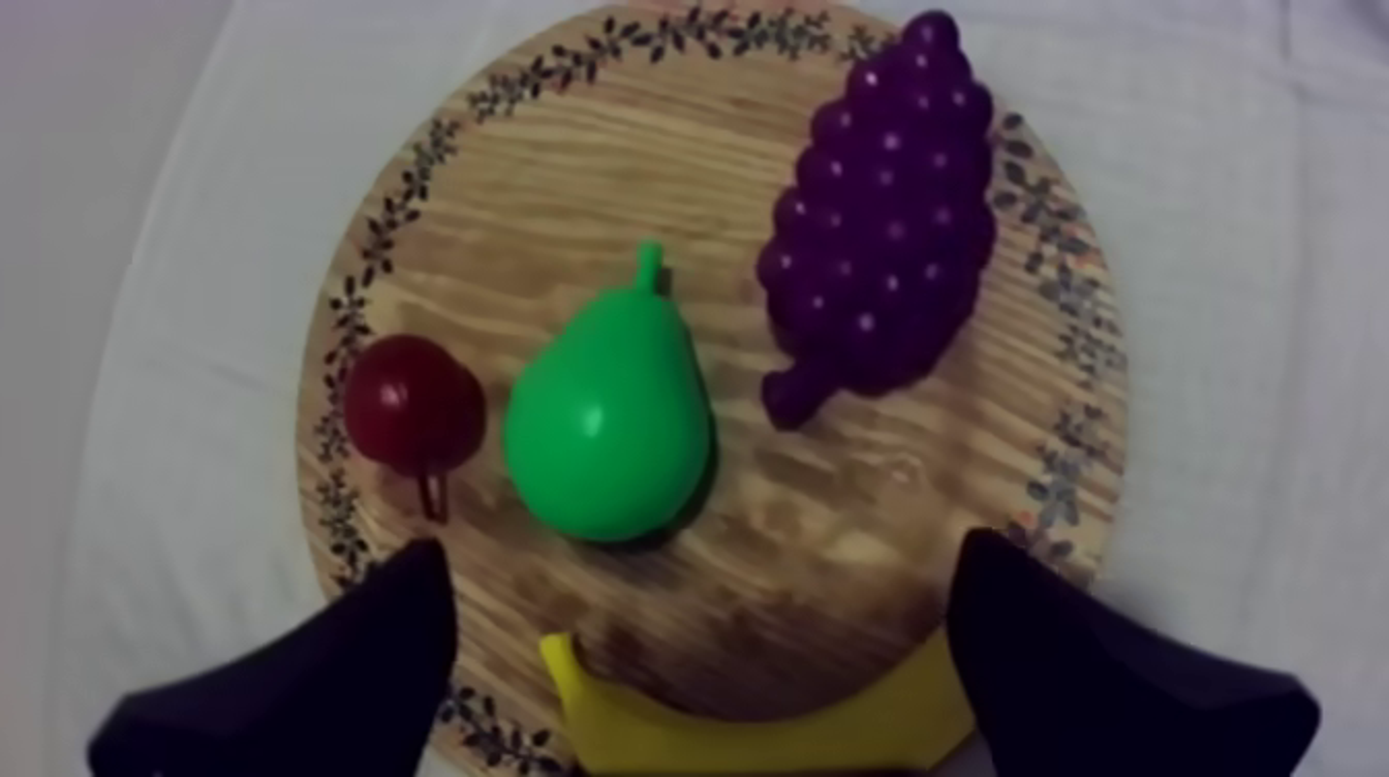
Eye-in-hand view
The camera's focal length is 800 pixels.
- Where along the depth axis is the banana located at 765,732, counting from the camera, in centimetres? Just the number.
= 22.4
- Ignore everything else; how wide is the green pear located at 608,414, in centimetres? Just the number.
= 6.7
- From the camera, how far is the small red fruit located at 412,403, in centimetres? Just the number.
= 27.5
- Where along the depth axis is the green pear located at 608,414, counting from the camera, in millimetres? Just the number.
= 235
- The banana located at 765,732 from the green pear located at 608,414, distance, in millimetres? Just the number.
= 107
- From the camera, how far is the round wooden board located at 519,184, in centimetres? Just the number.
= 32.7
